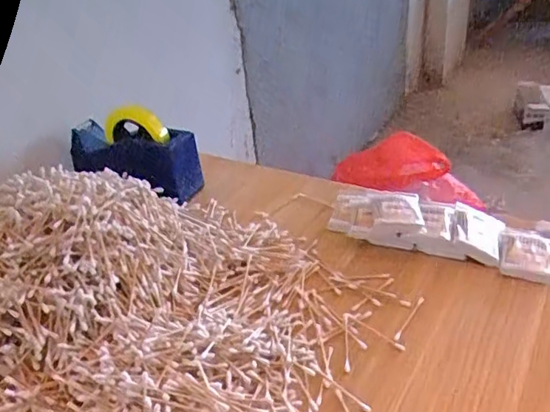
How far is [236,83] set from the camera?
4.345 ft

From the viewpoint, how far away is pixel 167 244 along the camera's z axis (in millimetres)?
661

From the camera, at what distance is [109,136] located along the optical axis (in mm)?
844

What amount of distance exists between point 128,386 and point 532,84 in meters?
2.210

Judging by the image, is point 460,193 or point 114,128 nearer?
point 114,128

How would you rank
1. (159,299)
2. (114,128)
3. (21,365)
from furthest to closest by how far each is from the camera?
(114,128) > (159,299) > (21,365)

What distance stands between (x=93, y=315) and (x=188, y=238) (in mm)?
172

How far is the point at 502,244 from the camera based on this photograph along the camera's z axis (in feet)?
2.230

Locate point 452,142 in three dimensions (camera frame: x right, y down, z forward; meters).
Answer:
(0.702, -0.253, 2.137)

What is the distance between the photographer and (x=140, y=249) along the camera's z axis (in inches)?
24.55

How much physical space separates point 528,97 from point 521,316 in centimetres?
196.5

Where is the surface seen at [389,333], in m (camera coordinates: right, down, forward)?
(0.125, 0.139, 0.591)

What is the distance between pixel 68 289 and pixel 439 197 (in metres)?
1.137

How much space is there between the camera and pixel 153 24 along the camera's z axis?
1304 millimetres

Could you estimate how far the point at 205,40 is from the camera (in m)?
1.277

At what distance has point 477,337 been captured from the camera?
58.5 cm

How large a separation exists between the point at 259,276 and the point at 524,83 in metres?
1.953

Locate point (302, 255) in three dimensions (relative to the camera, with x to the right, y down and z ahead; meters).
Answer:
(0.036, 0.064, 0.707)

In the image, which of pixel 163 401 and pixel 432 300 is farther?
pixel 432 300

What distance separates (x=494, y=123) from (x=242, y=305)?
174.3 centimetres

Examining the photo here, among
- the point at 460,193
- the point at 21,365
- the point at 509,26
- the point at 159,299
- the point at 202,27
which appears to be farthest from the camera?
the point at 509,26

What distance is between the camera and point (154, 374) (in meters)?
0.495

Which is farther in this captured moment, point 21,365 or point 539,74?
point 539,74
